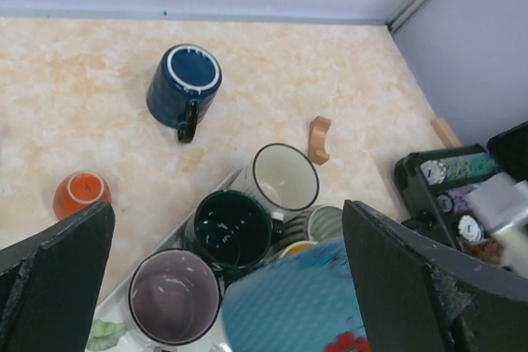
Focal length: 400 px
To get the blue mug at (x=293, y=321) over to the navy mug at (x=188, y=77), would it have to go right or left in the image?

Left.

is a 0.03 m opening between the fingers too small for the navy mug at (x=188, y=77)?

Yes.

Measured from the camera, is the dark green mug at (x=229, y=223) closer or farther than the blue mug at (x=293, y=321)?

Farther.

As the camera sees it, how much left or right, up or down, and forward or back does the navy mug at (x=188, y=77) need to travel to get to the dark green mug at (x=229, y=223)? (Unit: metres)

Right: 0.052 m, down: 0.182 m, back: 0.026 m.

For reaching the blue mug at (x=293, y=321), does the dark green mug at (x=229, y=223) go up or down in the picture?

Down.

